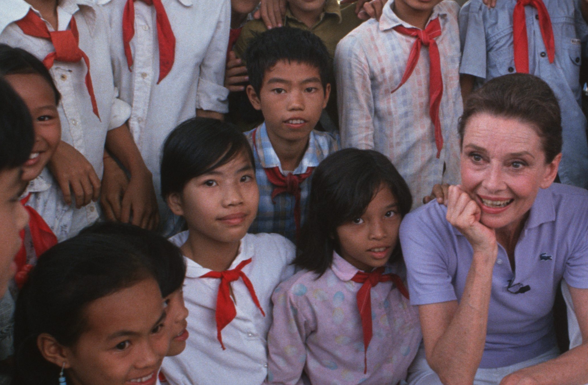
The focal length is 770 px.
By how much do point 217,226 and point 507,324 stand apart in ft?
3.55

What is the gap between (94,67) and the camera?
314 centimetres

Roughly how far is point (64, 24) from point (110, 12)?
28cm

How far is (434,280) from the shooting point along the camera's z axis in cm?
245

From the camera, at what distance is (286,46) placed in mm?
3227

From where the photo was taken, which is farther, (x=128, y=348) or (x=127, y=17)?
(x=127, y=17)

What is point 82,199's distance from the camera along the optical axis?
2856 mm

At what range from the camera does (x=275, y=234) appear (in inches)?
122

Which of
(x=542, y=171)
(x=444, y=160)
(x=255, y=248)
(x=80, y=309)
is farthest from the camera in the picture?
(x=444, y=160)

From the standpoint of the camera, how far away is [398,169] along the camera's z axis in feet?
11.2

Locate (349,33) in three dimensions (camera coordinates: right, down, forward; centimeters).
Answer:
(26, -73, 358)

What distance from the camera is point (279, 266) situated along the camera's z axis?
2.96m

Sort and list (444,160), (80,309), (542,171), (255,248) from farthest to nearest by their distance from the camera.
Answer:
(444,160), (255,248), (542,171), (80,309)

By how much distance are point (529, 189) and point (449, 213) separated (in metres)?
0.28

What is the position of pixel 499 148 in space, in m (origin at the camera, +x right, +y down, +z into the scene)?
(0.64, -0.14, 2.32)

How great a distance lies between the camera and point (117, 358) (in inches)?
79.9

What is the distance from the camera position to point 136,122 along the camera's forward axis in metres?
3.33

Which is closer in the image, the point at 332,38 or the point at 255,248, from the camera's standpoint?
the point at 255,248

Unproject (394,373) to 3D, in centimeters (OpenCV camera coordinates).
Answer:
(38, 69, 290)

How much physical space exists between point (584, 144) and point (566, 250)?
1.01 meters

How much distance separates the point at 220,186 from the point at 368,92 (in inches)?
35.4

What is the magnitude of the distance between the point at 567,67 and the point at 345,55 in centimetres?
99

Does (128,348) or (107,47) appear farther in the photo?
(107,47)
